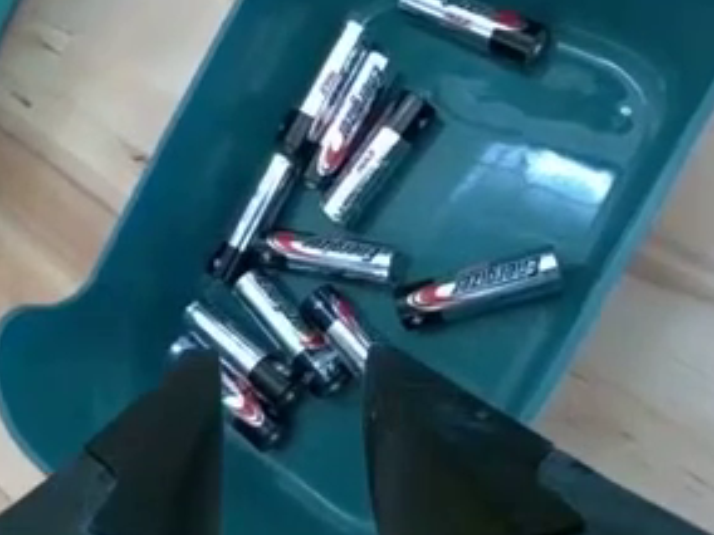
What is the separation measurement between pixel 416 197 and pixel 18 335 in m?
0.134

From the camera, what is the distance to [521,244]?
0.261 m

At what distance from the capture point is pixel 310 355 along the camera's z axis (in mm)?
266

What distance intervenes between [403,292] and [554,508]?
191mm

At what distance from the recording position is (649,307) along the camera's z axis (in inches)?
9.79

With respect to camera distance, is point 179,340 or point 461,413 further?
point 179,340

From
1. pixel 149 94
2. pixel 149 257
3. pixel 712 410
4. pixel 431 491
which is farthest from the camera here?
pixel 149 94

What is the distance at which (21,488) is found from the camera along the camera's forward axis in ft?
1.029

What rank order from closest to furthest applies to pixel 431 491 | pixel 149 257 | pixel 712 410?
pixel 431 491
pixel 712 410
pixel 149 257

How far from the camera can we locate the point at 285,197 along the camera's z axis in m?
0.285

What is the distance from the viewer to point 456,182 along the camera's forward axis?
270 millimetres

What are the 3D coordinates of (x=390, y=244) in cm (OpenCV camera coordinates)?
(1.0, -0.7, 27.5)

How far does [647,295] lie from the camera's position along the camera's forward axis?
24.9 cm

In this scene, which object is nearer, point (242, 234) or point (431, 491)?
point (431, 491)

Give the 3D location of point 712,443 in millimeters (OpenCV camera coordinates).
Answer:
(93, 47, 238)

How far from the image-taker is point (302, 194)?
11.28 inches

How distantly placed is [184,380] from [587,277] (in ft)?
0.586

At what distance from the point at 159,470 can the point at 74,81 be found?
0.306 meters

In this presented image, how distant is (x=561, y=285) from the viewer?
0.818ft

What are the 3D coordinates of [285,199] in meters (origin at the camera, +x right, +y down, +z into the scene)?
(-0.026, -0.024, 0.287)

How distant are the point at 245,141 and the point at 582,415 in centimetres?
13.7

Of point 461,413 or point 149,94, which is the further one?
point 149,94

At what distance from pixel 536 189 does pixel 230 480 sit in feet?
0.436
